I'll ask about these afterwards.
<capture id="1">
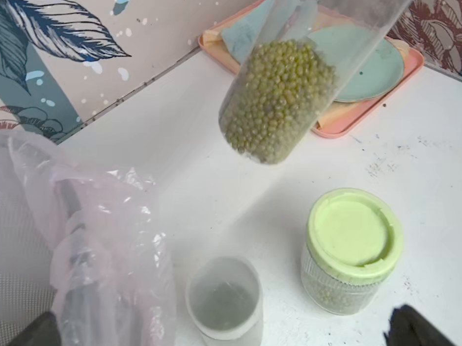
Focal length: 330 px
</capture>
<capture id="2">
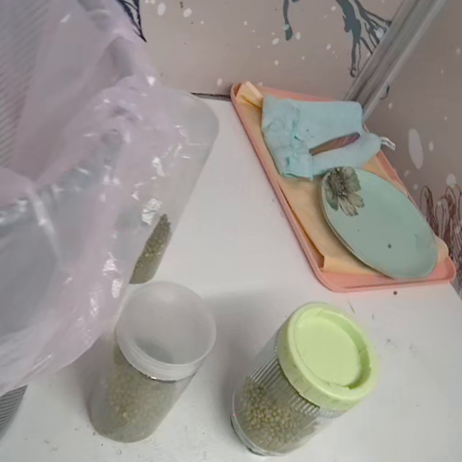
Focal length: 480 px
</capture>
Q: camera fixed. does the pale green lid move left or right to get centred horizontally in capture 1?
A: Left
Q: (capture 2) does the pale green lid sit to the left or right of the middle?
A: Right
